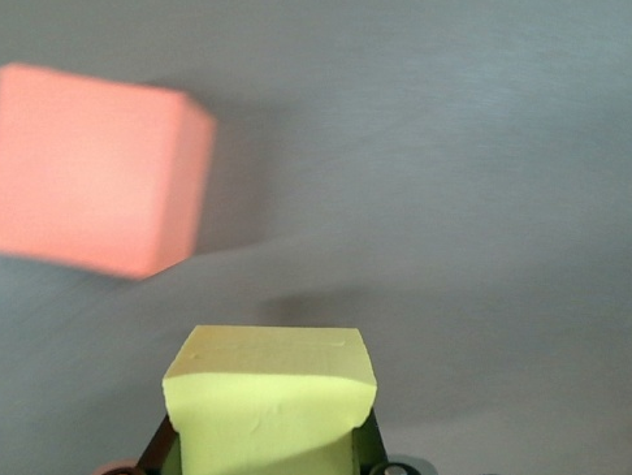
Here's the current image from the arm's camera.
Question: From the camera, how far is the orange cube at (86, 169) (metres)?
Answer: Close to 0.161 metres.

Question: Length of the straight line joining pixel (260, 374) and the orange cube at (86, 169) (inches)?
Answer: Best guess: 3.5 inches.

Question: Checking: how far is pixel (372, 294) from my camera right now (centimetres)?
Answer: 22.9 centimetres from the camera.

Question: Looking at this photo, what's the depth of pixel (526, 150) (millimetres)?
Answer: I'd say 225 millimetres.

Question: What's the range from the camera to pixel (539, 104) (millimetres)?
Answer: The depth is 224 millimetres.

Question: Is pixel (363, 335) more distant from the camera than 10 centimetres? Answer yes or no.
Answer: Yes

